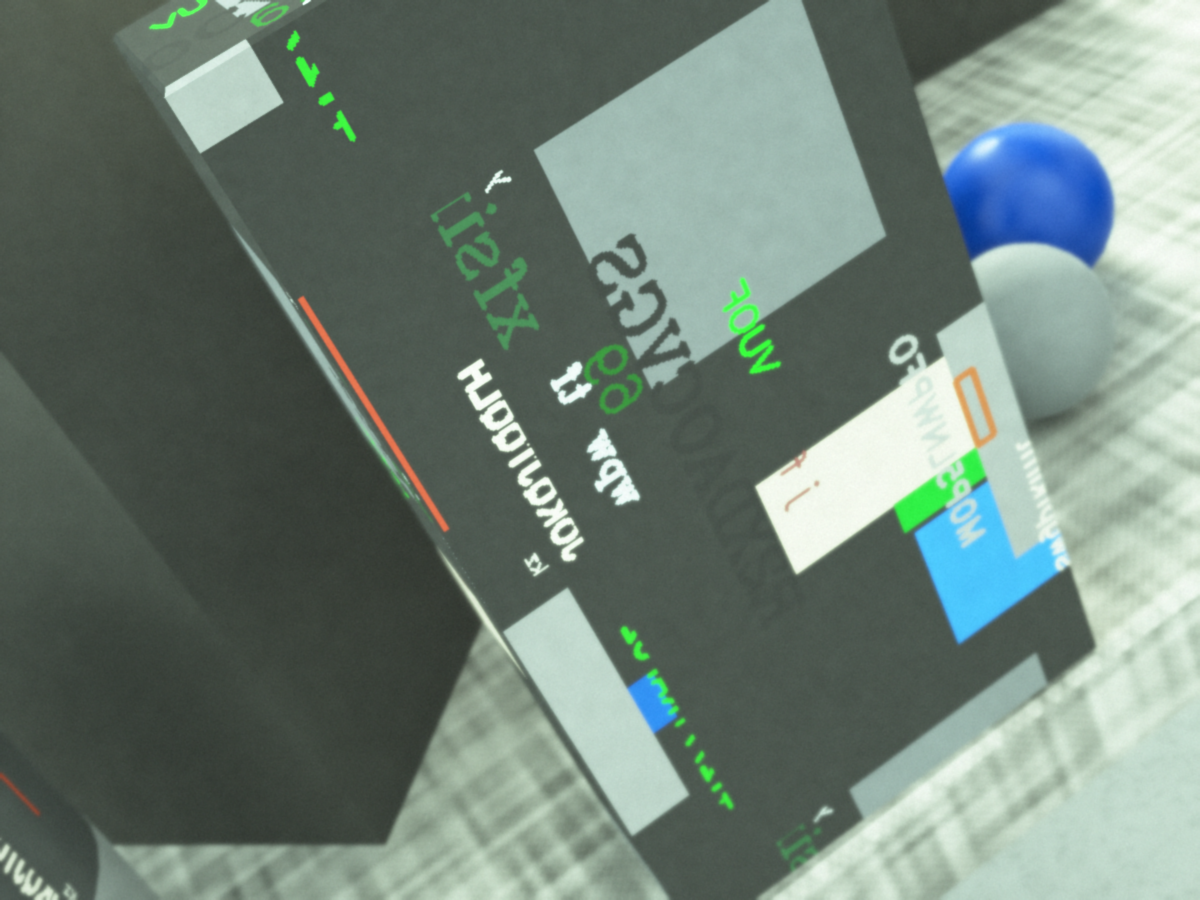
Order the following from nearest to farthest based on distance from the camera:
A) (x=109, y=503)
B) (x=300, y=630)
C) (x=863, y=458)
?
(x=863, y=458) < (x=109, y=503) < (x=300, y=630)

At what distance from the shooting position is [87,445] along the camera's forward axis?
28.6cm

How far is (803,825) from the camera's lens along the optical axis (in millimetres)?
295

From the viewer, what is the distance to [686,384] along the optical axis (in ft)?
0.801

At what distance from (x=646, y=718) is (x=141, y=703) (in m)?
0.126

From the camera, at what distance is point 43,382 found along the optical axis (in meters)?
0.279

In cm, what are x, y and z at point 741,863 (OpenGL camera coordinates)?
(2.6, -7.6, -29.2)

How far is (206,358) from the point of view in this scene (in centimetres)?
31.7

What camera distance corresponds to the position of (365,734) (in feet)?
1.141

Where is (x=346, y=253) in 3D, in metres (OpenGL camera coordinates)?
(-0.034, 0.026, -0.212)

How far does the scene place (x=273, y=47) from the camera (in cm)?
19.7

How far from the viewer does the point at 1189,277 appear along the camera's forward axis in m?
0.386

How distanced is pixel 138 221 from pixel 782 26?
0.139 meters

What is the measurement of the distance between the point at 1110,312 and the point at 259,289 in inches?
7.28

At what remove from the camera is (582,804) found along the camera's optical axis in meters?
0.335

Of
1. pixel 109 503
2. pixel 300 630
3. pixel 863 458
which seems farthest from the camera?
pixel 300 630

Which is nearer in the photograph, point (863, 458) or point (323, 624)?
point (863, 458)

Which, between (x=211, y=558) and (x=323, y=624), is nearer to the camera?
(x=211, y=558)

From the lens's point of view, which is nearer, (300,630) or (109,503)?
(109,503)

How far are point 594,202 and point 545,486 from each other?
44 mm

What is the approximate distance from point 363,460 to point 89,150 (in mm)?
95

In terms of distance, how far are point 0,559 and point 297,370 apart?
7.1cm

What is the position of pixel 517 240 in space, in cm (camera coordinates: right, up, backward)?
(-1.2, 2.9, -22.2)
